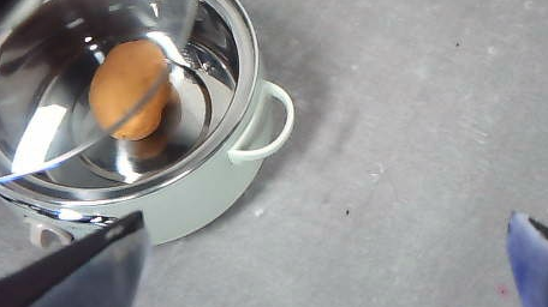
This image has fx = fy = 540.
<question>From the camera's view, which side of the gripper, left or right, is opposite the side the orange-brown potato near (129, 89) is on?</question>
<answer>Right.</answer>
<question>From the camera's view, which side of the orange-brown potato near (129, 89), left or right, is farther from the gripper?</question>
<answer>Left.</answer>
